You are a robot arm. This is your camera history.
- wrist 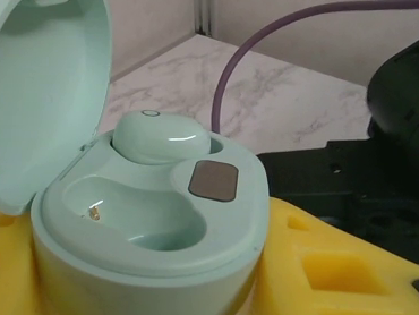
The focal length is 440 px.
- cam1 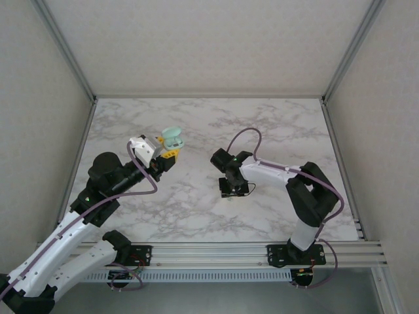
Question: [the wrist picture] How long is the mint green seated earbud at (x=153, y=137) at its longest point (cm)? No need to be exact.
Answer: 2 cm.

